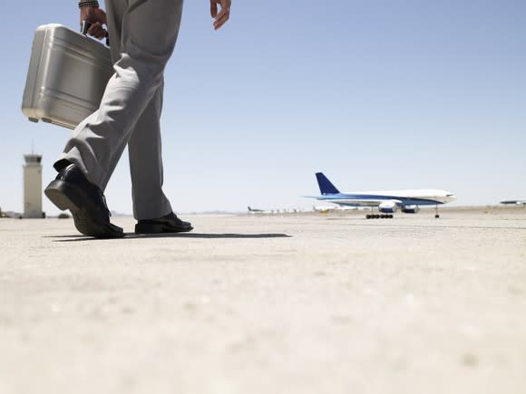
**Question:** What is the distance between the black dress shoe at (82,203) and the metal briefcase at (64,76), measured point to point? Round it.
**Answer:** ~0.5 m

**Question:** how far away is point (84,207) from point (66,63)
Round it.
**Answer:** ~0.6 m

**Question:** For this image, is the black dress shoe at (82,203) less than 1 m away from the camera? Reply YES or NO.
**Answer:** NO

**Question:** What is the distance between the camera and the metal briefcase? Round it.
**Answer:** ~2.5 m

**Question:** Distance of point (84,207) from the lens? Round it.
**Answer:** ~2.2 m

